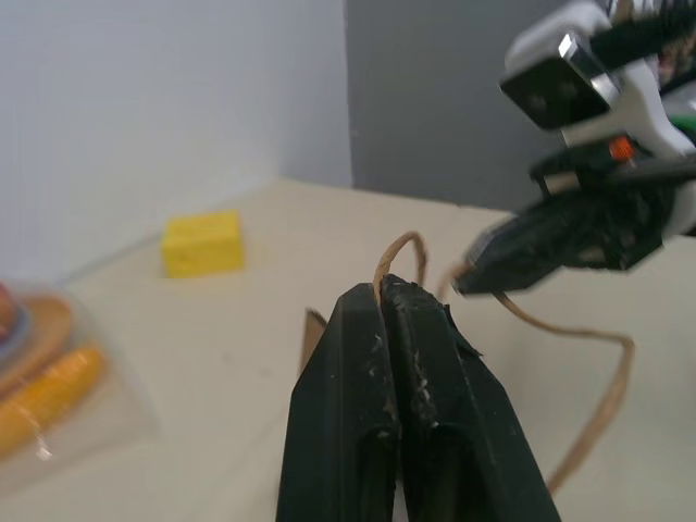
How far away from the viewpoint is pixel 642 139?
0.179m

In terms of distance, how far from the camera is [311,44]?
83.4cm

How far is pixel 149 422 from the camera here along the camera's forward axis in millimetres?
343

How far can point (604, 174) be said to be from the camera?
0.175m

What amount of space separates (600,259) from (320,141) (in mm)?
805

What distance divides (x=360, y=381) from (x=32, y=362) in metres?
0.388

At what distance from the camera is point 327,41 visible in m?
0.868

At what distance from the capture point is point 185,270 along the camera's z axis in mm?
541

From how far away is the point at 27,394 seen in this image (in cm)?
33.1

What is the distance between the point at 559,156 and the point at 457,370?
166mm

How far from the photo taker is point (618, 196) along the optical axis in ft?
0.582

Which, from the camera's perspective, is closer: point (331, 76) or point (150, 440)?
point (150, 440)

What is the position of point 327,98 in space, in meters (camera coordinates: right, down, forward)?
(-0.044, -0.353, 0.913)

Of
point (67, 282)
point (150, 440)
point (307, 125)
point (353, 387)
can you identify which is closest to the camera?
point (353, 387)

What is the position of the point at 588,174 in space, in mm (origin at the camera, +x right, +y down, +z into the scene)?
(101, -37, 179)

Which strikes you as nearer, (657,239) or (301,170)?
(657,239)

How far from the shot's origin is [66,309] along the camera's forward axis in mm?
411

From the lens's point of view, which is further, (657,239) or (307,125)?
(307,125)

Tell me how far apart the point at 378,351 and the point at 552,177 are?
16.1 cm

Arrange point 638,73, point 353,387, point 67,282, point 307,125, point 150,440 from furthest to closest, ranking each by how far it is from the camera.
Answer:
point 307,125 > point 67,282 > point 150,440 > point 638,73 > point 353,387

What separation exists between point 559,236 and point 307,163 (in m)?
0.779

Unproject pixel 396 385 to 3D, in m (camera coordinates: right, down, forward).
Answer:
(0.007, 0.019, 0.066)

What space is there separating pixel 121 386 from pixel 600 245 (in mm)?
386
